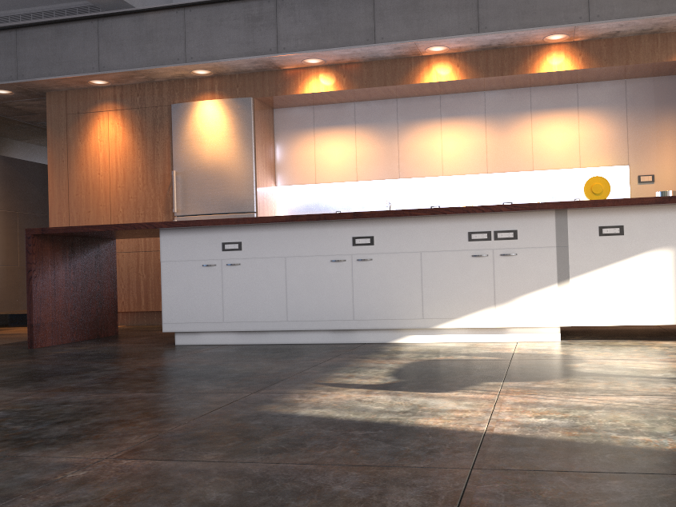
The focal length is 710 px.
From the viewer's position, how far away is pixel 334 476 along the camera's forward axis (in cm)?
187

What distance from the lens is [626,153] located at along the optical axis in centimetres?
715

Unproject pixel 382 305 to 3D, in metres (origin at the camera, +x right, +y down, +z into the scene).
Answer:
(0.33, 0.38, 5.15)

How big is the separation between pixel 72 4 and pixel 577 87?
6191 millimetres

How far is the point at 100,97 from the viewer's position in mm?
8281

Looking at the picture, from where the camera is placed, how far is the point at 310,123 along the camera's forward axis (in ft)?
26.7

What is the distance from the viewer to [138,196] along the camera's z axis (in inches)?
320

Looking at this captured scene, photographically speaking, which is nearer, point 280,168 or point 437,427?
point 437,427

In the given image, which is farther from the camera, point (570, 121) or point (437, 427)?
point (570, 121)

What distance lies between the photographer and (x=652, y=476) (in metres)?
1.72

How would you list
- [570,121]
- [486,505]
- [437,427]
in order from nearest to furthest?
[486,505]
[437,427]
[570,121]

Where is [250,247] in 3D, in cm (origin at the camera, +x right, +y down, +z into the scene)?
(-66, -5, 545)

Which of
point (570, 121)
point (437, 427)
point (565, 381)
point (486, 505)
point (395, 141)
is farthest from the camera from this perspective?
point (395, 141)

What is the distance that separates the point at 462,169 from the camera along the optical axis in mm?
7638

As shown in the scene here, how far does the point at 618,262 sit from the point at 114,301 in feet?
15.1

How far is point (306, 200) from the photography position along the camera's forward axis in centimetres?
839

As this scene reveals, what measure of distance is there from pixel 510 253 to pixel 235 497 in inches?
139

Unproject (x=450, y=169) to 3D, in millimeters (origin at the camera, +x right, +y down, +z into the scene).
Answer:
(1231, -922, 7671)

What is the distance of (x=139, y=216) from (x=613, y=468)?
7.02 meters

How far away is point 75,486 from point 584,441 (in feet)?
4.74

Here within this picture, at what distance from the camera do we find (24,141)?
1002 cm

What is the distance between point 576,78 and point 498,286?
3.28 metres

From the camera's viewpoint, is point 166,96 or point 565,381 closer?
point 565,381
